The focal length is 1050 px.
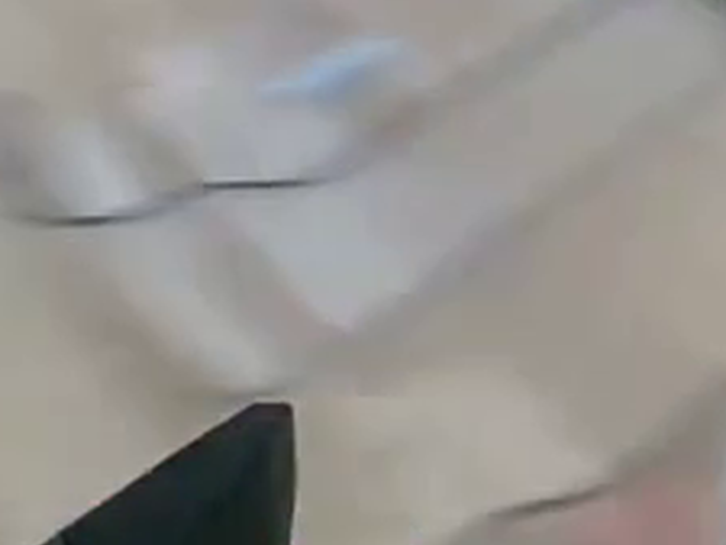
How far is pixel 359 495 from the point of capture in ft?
0.947

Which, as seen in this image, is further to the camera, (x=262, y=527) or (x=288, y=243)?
(x=288, y=243)

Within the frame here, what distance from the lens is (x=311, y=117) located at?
36.7 cm

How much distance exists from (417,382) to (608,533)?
0.226 feet

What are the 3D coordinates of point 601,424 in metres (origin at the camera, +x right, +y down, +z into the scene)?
(0.067, 0.042, 0.288)

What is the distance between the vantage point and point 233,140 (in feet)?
1.198

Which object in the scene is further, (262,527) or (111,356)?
(111,356)

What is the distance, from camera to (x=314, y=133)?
0.362 metres

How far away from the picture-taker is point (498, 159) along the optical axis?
0.344 metres

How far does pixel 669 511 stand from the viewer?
0.272 metres

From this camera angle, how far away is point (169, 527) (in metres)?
0.076

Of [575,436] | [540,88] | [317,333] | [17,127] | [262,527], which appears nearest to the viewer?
[262,527]

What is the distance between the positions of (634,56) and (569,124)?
3.7 cm

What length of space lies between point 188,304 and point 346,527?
0.090 meters

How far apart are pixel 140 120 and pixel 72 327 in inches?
3.33

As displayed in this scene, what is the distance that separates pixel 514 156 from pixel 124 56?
0.510 feet

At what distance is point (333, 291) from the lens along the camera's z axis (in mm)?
326

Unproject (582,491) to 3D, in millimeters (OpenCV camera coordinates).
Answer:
(59, 59, 279)

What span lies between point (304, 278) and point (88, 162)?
9.6cm

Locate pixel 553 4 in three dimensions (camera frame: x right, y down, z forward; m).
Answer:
(0.070, -0.098, 0.378)

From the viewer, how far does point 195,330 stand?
325 millimetres

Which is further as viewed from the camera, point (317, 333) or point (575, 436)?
point (317, 333)

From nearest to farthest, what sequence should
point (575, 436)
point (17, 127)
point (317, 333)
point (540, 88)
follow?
point (575, 436)
point (317, 333)
point (540, 88)
point (17, 127)
